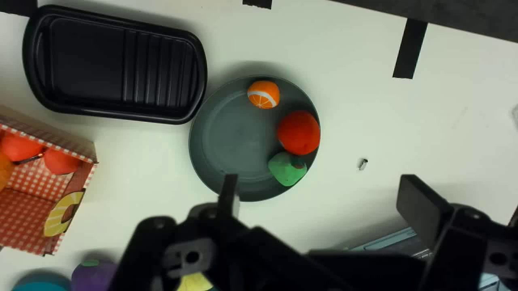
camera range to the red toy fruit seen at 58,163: 0.456 m
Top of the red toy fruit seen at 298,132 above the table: 0.078 m
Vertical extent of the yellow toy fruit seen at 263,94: 0.056 m
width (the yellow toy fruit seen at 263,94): 0.055 m
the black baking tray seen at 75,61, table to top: 0.026 m
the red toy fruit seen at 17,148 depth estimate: 0.433 m
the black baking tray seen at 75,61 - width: 0.152 m
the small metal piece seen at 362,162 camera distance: 0.661 m
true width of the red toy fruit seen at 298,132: 0.074 m
